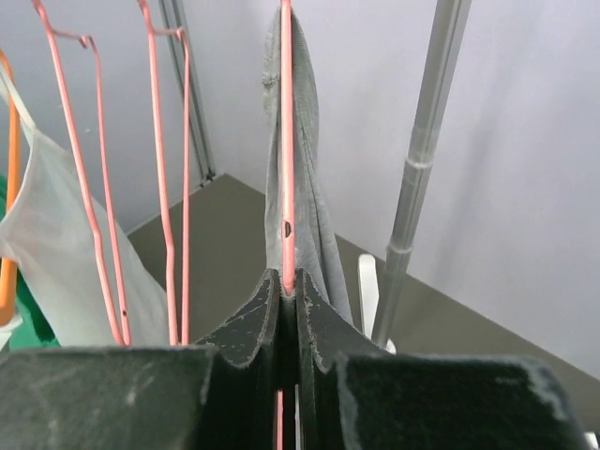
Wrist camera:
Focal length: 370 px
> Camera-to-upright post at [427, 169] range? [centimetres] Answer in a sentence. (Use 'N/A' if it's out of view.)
It's 29.9 cm away.
